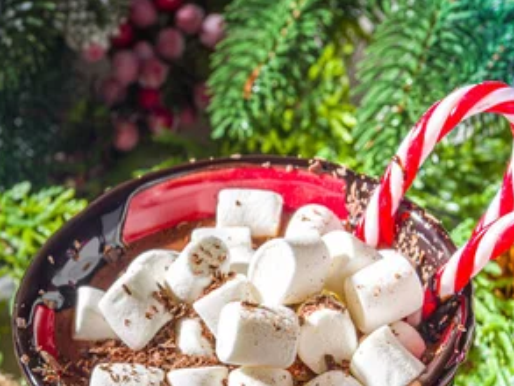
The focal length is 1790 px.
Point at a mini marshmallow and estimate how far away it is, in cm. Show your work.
Position in the image: (139, 299)
Edges: (123, 343), (157, 250)
Span in the image = √((157 - 123)² + (343 - 250)²) = 99 px
True span ≈ 2.0 cm
Distance = focal length × true span / span in the image = 1790 × 2.0 / 99 = 36.2 cm
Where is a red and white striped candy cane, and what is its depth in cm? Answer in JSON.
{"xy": [435, 132], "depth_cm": 36.1}
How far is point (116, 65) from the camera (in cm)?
50.3
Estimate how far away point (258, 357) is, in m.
0.341
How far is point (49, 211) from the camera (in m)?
0.463
